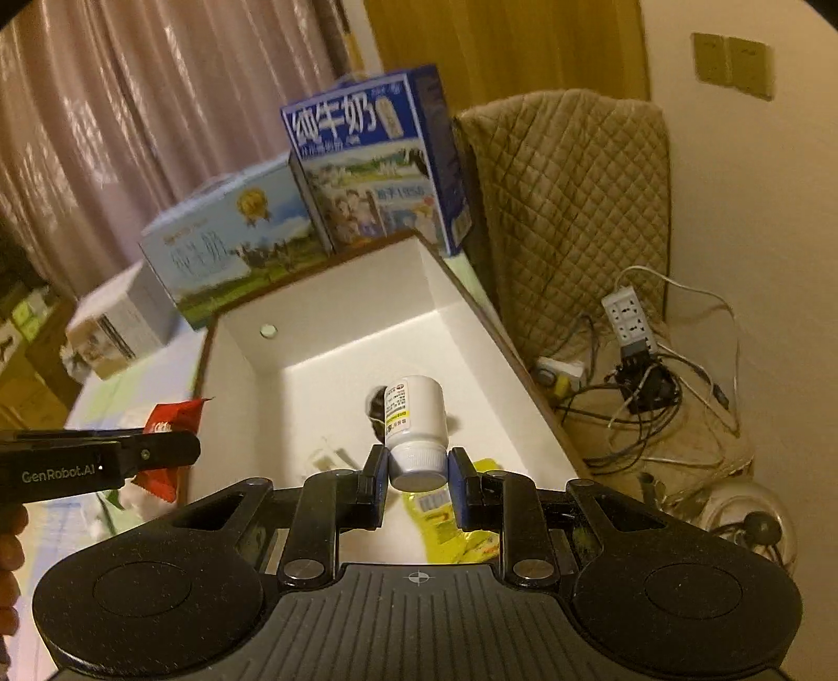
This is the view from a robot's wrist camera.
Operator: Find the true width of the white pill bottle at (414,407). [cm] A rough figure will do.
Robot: Somewhere near 2 centimeters.
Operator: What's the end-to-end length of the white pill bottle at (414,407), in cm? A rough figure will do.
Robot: 4 centimeters or so.
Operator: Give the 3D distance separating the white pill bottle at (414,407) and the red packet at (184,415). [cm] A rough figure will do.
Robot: Estimated: 14 centimeters.
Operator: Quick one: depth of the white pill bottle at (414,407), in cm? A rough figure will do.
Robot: About 14 centimeters from the camera.
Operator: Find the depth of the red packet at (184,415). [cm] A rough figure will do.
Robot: It's about 19 centimeters away.
